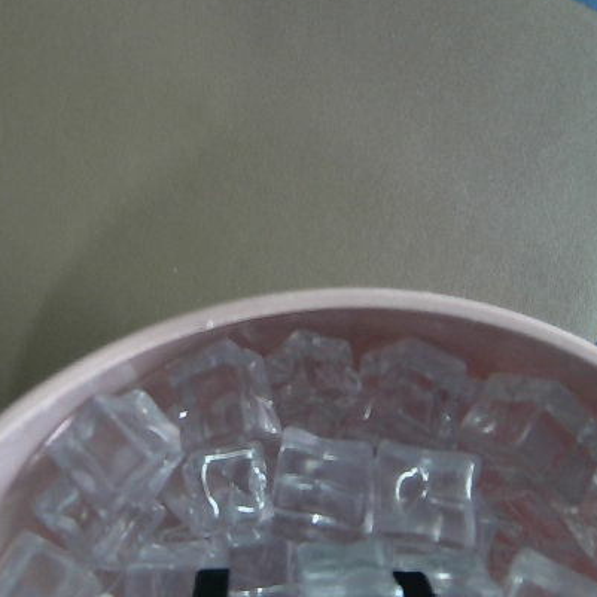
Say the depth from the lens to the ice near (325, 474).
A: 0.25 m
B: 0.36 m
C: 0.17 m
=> C
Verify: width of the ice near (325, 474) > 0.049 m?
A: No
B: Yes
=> A
